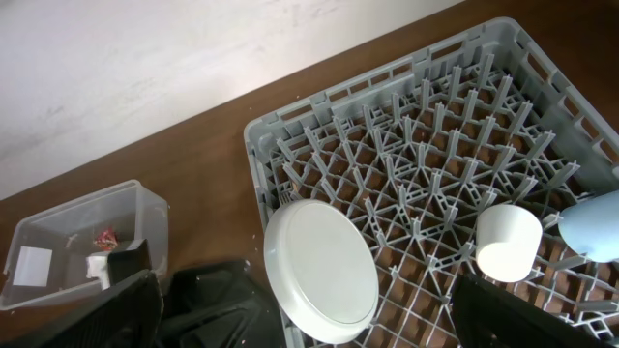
Determine whether the spot at 84,144 is positioned at a distance of less than 1 m from the camera. (Y/N)

Y

So how far away from us is the spot at 65,192 in this picture? Reply in plain English.

That's 0.809 m.

Which one is closer to the lens, the spot at 576,191 or the spot at 91,80, in this image? Reply in plain English.

The closer one is the spot at 576,191.

Can you see whether the spot at 233,115 or the spot at 455,304 is farther from the camera? Reply in plain English.

The spot at 233,115 is deeper.

Give me the range from the camera to the spot at 416,137. Reply in plain English.

Roughly 0.578 m.

How much is the distance from the spot at 91,80 to the spot at 416,137? Reply in plain English.

Roughly 0.652 m.

